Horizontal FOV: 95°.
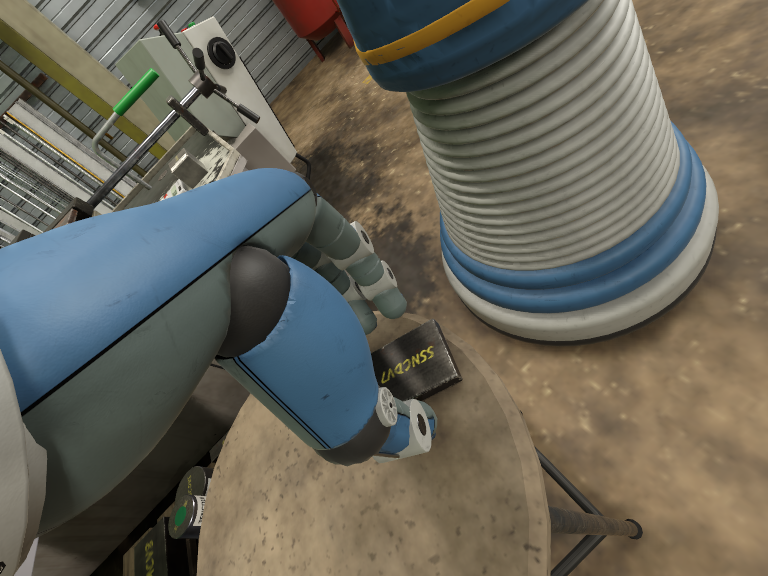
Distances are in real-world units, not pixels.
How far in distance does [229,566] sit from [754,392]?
861 mm

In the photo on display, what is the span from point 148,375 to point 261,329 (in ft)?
0.124

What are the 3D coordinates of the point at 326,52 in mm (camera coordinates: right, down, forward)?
(-468, -1917, 2885)

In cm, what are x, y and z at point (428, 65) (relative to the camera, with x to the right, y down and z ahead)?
(5.0, -25.2, 40.2)

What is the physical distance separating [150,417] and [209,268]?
0.039 meters

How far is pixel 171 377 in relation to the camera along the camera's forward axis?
0.266 feet

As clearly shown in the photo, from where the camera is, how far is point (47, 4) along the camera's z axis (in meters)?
2.144

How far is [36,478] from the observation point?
0.206 feet

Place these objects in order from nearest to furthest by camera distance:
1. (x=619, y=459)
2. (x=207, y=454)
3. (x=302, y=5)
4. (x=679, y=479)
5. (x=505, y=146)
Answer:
(x=505, y=146), (x=679, y=479), (x=619, y=459), (x=207, y=454), (x=302, y=5)

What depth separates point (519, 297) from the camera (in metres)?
0.738

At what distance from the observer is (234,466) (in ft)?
1.138

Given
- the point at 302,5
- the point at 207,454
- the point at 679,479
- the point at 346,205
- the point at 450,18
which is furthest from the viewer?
the point at 302,5

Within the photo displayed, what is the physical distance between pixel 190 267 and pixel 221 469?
34.1 centimetres

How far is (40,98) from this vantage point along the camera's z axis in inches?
88.09

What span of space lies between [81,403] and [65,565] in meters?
1.587

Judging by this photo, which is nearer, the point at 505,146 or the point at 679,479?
the point at 505,146

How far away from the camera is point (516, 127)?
1.611ft

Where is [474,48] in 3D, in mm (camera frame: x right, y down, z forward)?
(96, -255, 377)

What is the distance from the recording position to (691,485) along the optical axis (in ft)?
2.029

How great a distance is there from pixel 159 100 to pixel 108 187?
0.515 m

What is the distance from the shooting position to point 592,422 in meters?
0.737
